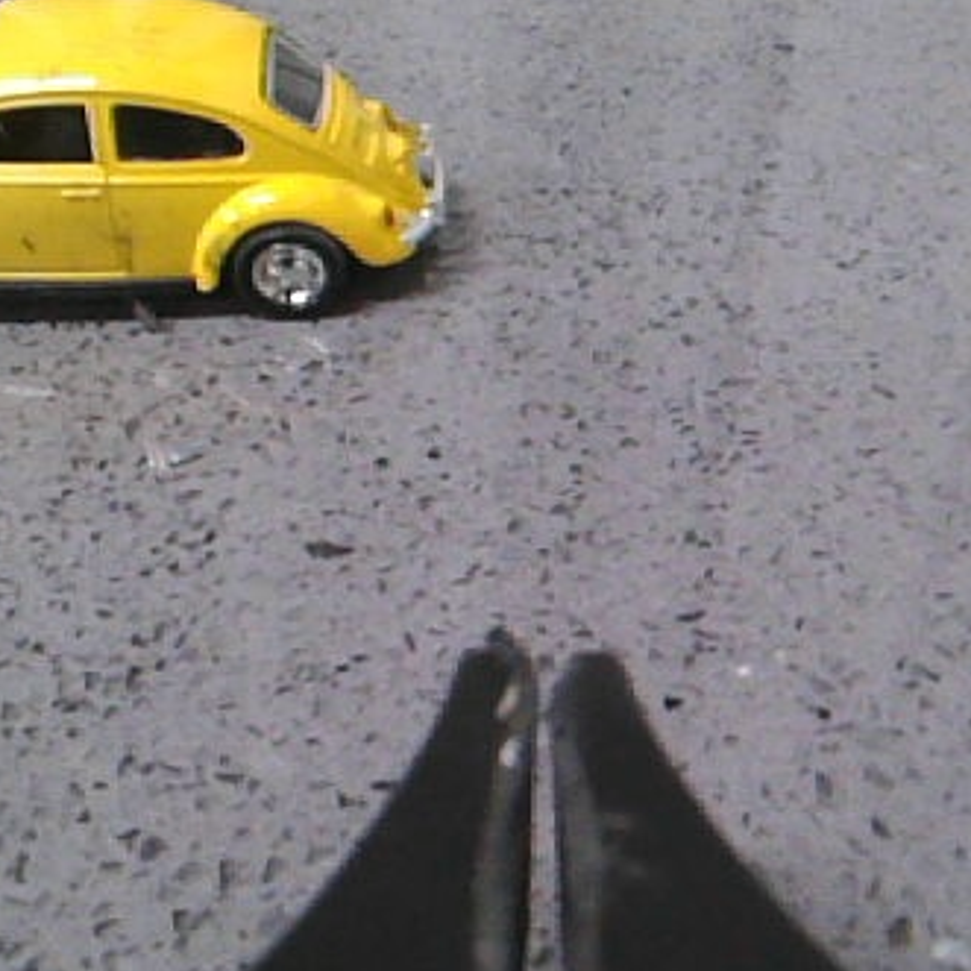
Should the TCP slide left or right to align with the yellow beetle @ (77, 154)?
left
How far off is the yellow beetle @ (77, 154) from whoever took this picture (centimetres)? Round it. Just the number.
21
